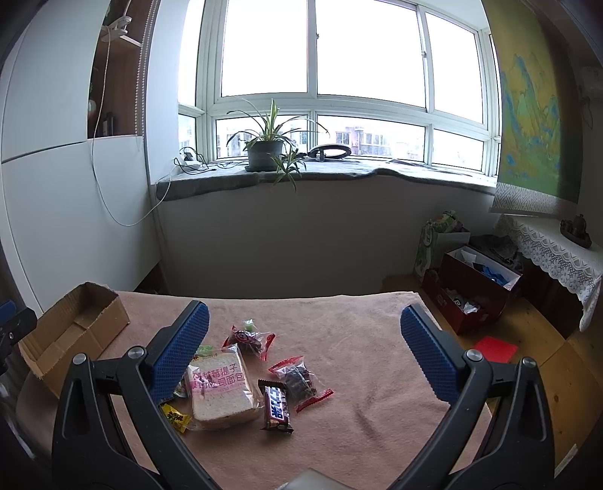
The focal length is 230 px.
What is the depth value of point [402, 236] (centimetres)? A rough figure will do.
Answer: 90 cm.
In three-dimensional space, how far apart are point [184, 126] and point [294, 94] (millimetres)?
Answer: 729 mm.
